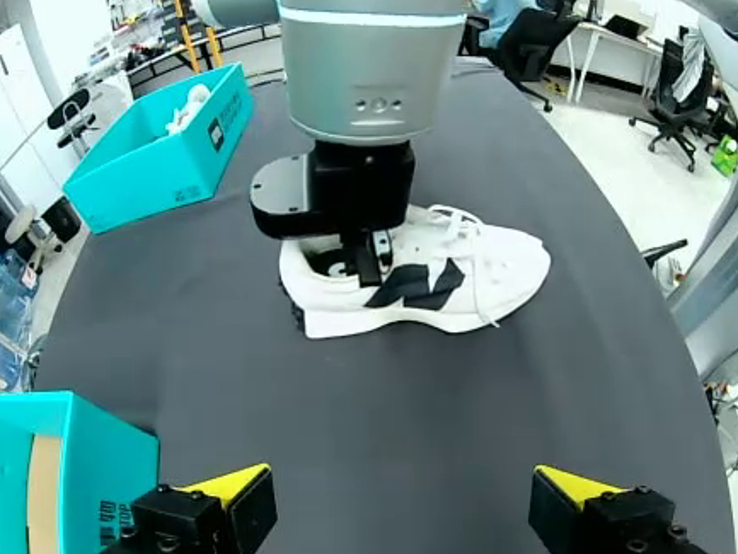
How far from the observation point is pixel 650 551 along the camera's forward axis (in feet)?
0.131

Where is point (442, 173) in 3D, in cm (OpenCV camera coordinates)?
(11.3, -16.8, 55.1)

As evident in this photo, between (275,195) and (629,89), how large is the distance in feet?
14.762

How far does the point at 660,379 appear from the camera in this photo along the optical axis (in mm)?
307

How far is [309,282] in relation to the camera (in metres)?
0.336

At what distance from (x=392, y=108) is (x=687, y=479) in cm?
45.0

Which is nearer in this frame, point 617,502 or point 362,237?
point 617,502

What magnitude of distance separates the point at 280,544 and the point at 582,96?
142.09 inches

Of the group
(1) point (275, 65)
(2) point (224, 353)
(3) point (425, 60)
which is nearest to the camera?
(3) point (425, 60)

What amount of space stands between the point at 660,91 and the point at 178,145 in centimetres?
307.6

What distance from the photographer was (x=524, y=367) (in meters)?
0.339

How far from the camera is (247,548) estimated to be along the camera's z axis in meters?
0.073

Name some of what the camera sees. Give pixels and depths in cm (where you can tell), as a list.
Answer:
- shoe [442,268]: 33.9 cm
- open shoebox [17,449]

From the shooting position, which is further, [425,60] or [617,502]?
[425,60]

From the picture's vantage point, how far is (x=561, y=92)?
2579 millimetres

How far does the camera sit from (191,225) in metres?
0.535

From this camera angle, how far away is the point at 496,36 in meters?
1.885

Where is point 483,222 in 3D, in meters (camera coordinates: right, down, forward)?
(0.154, -0.078, 0.474)
